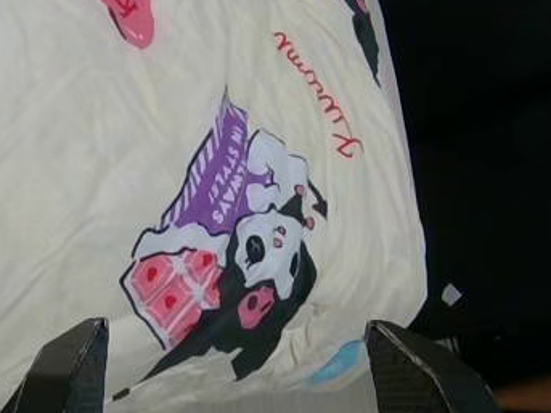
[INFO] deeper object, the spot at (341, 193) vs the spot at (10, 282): the spot at (341, 193)
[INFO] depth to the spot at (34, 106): 31.4 cm
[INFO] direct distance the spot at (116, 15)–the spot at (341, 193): 27.3 cm
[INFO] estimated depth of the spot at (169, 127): 40.7 cm
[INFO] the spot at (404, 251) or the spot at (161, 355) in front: the spot at (161, 355)
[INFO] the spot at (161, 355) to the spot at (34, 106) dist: 17.4 cm
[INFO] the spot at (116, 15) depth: 39.1 cm
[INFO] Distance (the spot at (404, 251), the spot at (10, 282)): 45.9 cm
